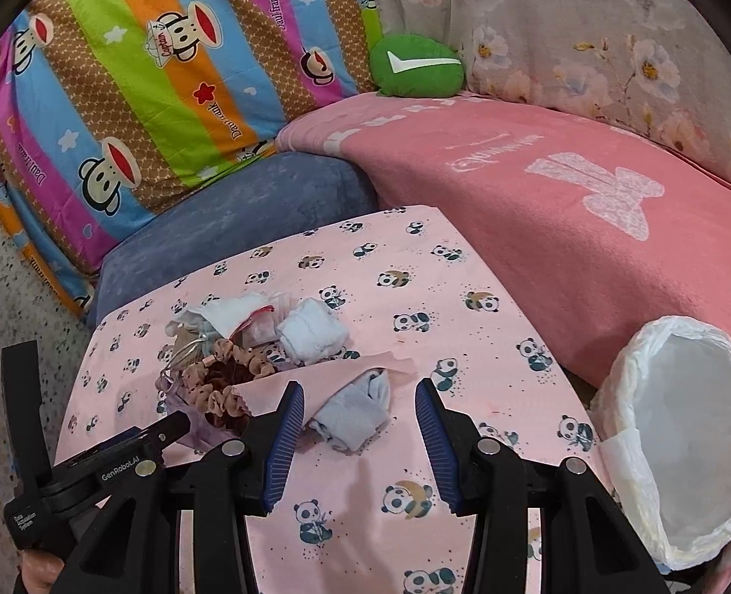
**Hey, which is nearer the camera, the pink blanket seen at (555,182) or the pale grey-blue wad seen at (353,414)?**
the pale grey-blue wad

**how far between the blue cushion seen at (239,207) and the pale grey-blue wad seen at (353,414)
Report lengths in mm. Roughly is fine.**
approximately 584 millimetres

**How far is it from the green cushion seen at (417,69) over to the pink blanket seen at (555,182)? Report lengths in mm. Roughly is fine.**
approximately 830 millimetres

